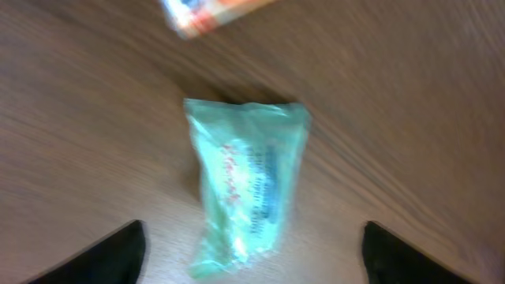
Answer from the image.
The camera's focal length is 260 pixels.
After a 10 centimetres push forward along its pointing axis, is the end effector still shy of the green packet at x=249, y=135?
No

